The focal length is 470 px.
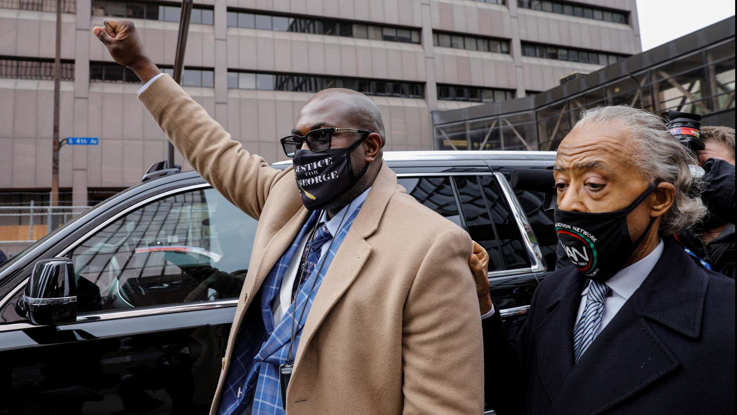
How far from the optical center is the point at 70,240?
88.6 inches

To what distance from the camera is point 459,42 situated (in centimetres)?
2656

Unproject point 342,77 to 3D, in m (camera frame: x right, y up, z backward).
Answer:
(-1.34, 6.56, -23.72)

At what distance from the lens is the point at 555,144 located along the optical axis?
22.0 metres

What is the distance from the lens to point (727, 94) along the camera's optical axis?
1405 centimetres

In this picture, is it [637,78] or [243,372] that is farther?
[637,78]

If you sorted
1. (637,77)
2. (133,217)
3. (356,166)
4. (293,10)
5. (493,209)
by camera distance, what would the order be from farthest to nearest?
(293,10) > (637,77) > (493,209) > (133,217) > (356,166)

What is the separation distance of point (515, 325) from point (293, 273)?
1.46 m

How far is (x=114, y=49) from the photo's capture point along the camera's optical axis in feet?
6.98

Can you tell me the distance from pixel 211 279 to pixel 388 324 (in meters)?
1.38

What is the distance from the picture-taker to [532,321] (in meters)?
1.66

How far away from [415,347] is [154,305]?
150 centimetres

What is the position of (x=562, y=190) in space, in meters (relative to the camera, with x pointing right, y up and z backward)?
(0.60, 0.05, -1.46)

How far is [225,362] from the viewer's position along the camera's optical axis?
5.72 feet

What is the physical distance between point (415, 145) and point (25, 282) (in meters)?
23.2

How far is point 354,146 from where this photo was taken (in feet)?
5.66

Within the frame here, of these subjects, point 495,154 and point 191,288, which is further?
point 495,154

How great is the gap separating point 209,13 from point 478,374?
2395 centimetres

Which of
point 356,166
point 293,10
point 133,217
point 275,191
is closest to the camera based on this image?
point 356,166

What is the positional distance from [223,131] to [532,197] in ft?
6.40

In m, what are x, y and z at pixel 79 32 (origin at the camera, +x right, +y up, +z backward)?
(-12.34, 7.44, -20.02)

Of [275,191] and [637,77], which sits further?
[637,77]

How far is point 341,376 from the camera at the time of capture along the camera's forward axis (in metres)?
1.42
